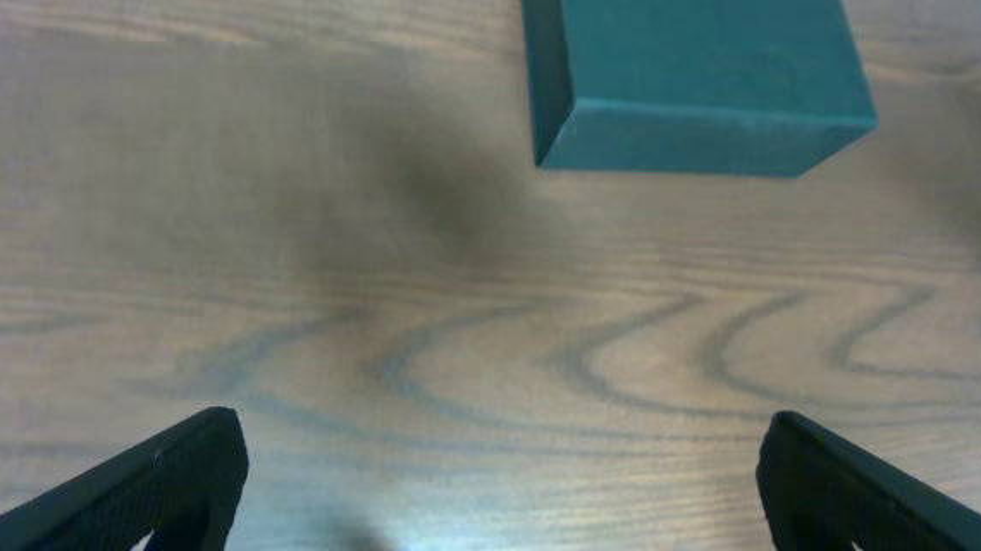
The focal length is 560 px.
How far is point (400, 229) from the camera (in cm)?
34.9
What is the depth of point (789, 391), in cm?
36.5
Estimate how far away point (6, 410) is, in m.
0.28
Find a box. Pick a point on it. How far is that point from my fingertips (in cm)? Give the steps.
Where the fingertips would meet: at (492, 440), depth ≈ 9.5 cm
Box: at (697, 78), depth ≈ 32.4 cm
Ahead = object depth - fingertip depth = 32.4 - 9.5 = 22.9 cm
Right of the fingertips ≈ 11.7 cm
Down from the fingertips ≈ -12.9 cm
Straight-line distance = √(ahead² + right² + down²) = √(22.9² + 11.7² + (-12.9)²) = 28.8 cm
